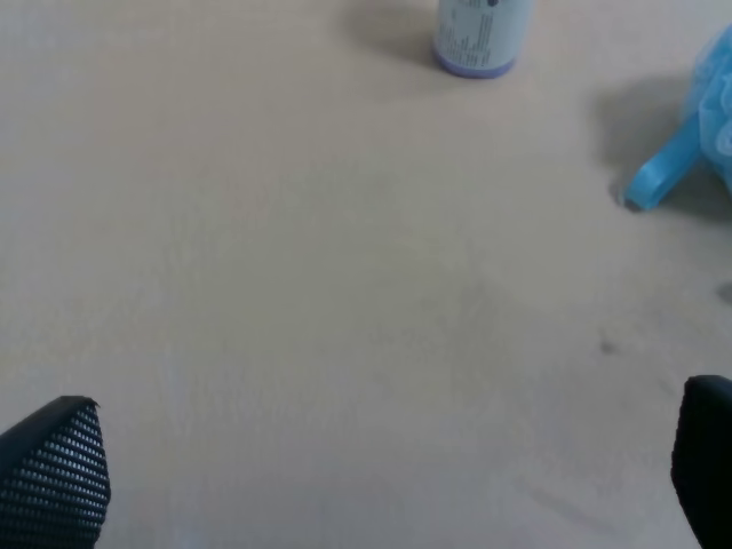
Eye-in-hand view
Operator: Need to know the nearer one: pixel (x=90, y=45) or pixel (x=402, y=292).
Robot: Closer: pixel (x=402, y=292)
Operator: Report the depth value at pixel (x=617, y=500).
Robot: 356 millimetres from the camera.
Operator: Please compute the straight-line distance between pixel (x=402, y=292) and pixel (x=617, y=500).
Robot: That's roughly 161 millimetres.
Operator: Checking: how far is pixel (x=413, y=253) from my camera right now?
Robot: Around 435 millimetres.
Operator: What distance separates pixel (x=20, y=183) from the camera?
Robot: I'd estimate 462 millimetres.
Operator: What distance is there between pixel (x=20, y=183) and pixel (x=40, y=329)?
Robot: ~116 millimetres
